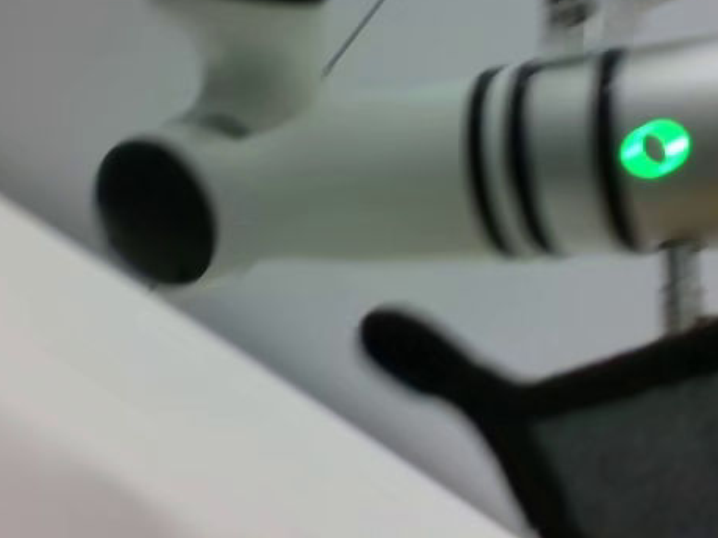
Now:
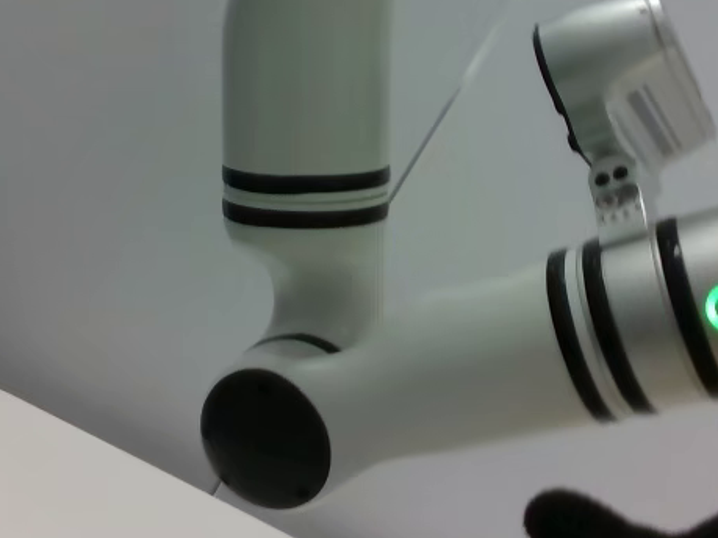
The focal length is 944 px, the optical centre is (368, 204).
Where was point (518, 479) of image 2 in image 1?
[447, 315]
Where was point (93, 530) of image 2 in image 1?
[10, 304]
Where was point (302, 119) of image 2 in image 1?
out of view
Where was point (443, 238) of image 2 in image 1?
[407, 66]
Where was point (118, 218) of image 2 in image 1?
out of view
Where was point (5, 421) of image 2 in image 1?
out of view
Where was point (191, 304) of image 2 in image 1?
[138, 98]
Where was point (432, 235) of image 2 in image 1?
[396, 61]
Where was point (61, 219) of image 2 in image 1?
out of view
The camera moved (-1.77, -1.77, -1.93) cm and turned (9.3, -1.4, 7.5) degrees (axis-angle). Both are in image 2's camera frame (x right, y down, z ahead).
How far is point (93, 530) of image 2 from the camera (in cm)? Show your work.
Same point in image 1: (10, 304)
Lens distortion: small
Corrected for the turn = (10, 304) rotated by (-9.3, 1.4, -7.5) degrees = (51, 507)
Parallax in x = 51 - 93 = -42 px
Pixels from centre = 51 - 368 = -317 px
Depth = (focal length * move right - pixels from centre * move ahead) / parallax = (944 * (-1.77) - (-317) * (-1.93)) / (-42) = (-1670.88 - 611.81) / (-42) = -2282.69 / (-42) = 54.3 cm
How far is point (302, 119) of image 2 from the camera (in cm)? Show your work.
Same point in image 1: out of view, so can't triangulate
Estimated depth: about 30.2 cm
